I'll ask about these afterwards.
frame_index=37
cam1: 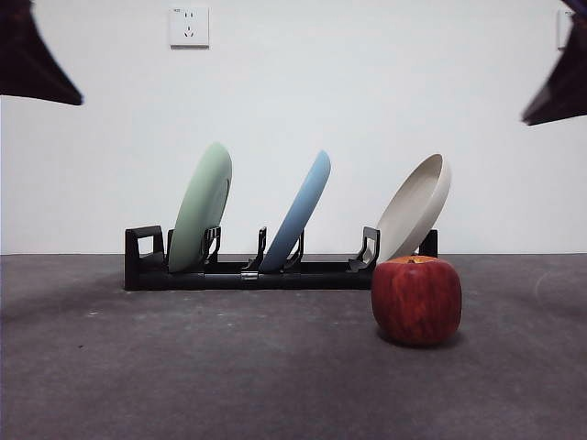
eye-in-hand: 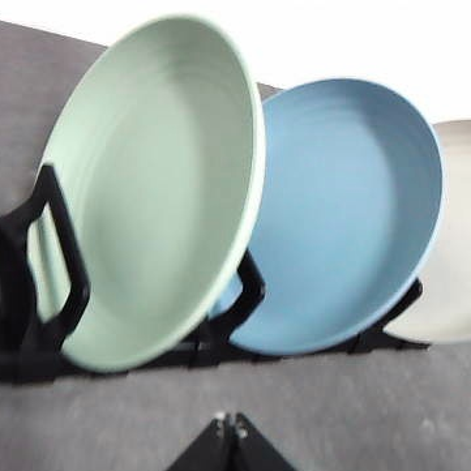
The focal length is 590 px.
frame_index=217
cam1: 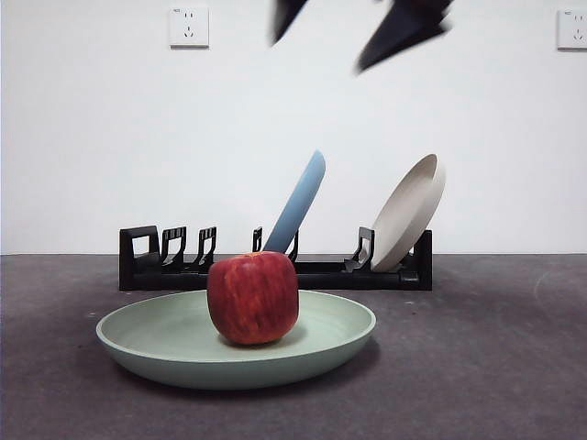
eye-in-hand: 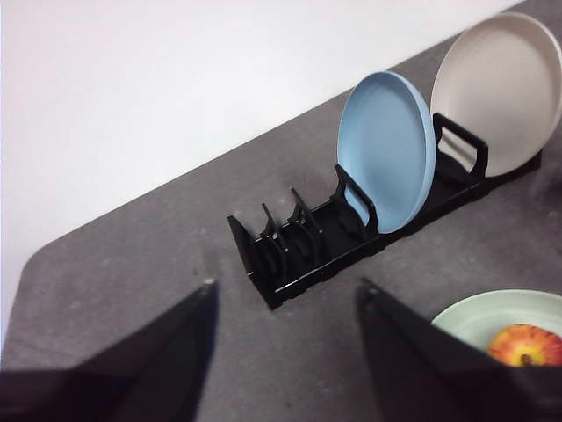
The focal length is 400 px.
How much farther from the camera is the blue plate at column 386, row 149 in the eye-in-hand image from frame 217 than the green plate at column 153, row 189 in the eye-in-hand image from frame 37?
15.1 cm.

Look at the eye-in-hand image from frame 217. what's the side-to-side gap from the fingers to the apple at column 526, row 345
19.4 cm to the right.

